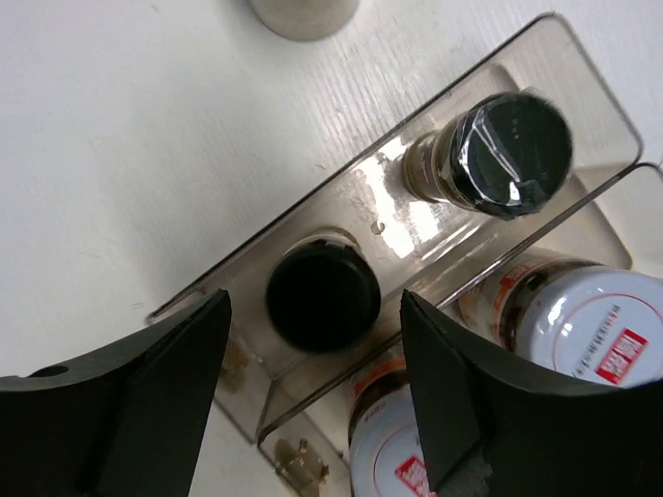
how wide would u say the dark cap at (323, 289) is
Report lengths in centimetres.
~3.8 cm

Is the pale round lid at (593, 325) nearer the camera than the white jar at (295, 20), or is it the reverse?
the pale round lid

